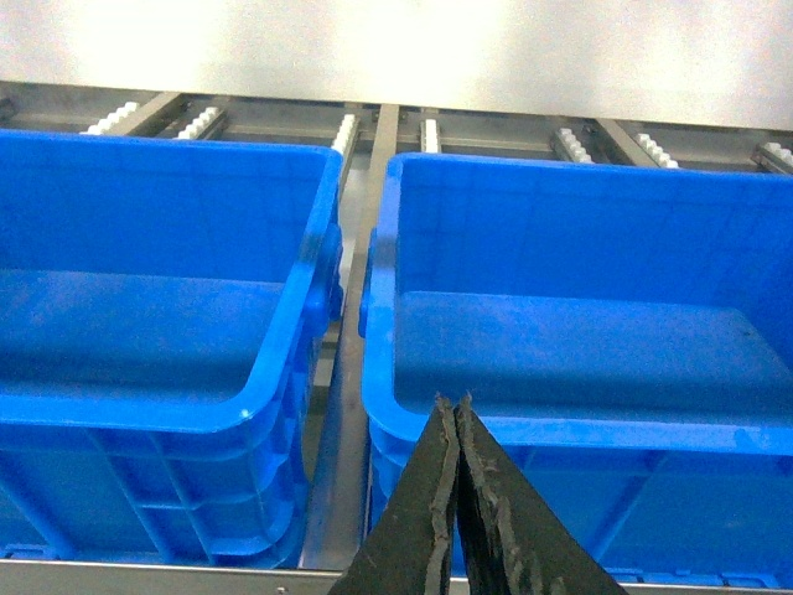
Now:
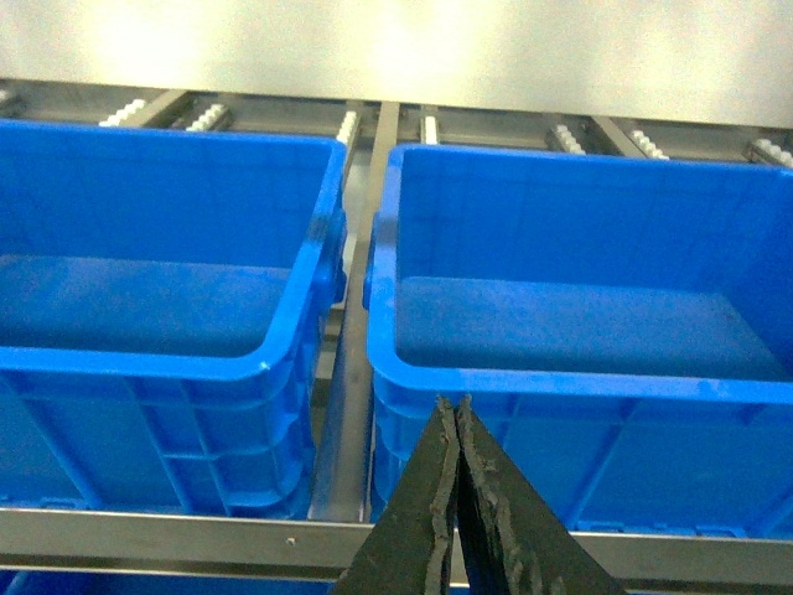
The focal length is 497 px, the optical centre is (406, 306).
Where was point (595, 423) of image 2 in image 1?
[617, 474]
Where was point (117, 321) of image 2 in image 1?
[99, 341]
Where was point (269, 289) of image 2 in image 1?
[261, 305]
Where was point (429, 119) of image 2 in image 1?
[429, 122]
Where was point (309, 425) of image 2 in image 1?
[300, 460]
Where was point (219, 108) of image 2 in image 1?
[214, 111]
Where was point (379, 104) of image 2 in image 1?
[378, 107]
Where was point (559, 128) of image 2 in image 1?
[563, 131]
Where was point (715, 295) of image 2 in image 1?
[730, 310]
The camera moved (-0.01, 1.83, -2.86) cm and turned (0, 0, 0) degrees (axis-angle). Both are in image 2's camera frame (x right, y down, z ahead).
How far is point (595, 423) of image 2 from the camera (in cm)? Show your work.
In image 1: (617, 474)
Lens distortion: small
With the camera's turn undone = (617, 474) rotated by (0, 0, 0) degrees = (617, 474)
Disparity in y = 474 - 423 = 51 px
Pixels from centre = 474 - 306 = 168 px
Depth = (focal length * move down - pixels from centre * move ahead) / disparity = (497 * 1.83 - 168 * (-2.86)) / 51 = (909.51 - (-480.48)) / 51 = 1389.99 / 51 = 27.3 cm
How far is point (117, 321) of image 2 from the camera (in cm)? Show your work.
In image 1: (99, 341)
Lens distortion: small
With the camera's turn undone = (99, 341) rotated by (0, 0, 0) degrees = (99, 341)
Disparity in y = 341 - 321 = 20 px
Pixels from centre = 341 - 306 = 35 px
Depth = (focal length * move down - pixels from centre * move ahead) / disparity = (497 * 1.83 - 35 * (-2.86)) / 20 = (909.51 - (-100.1)) / 20 = 1009.61 / 20 = 50.5 cm
